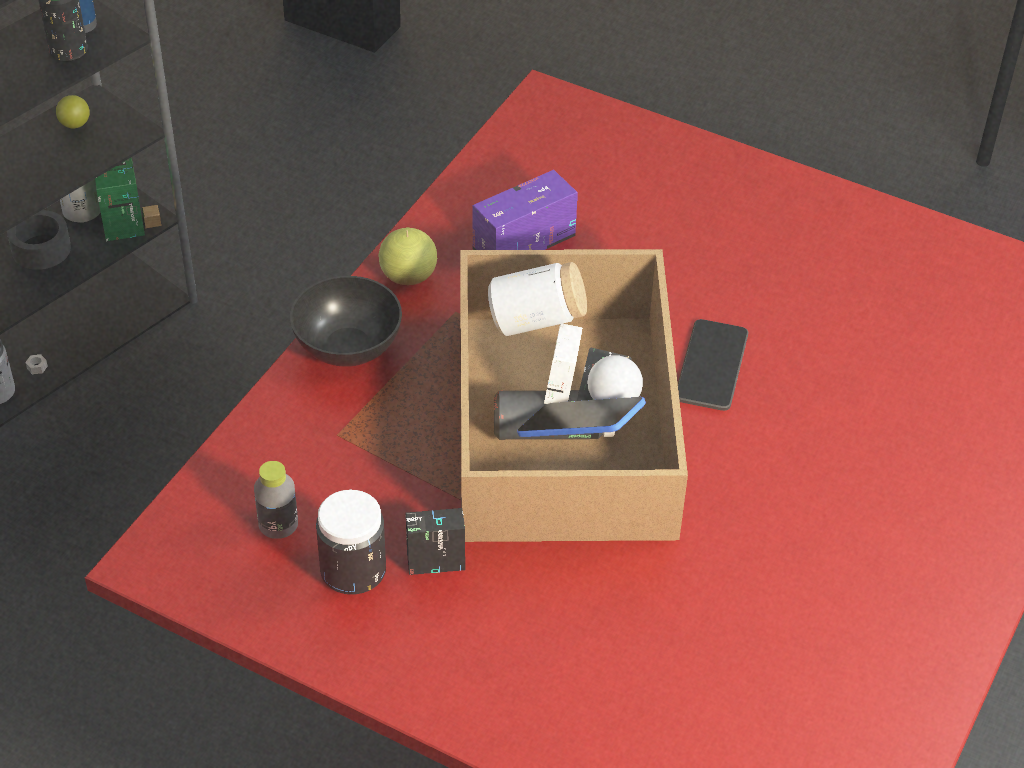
What distance separates the ball at 614,378 from the camera?
7 ft
What's the distance between the bottle at 275,501 and point 979,367?
3 ft
Find the distance between the box at 435,541 and the ball at 614,378.
1 ft
Please tell me the depth of point 355,570 as seen from the camera.
7 ft
Which one is more in the foreground, the bottle at 275,501 or point 140,467?
the bottle at 275,501
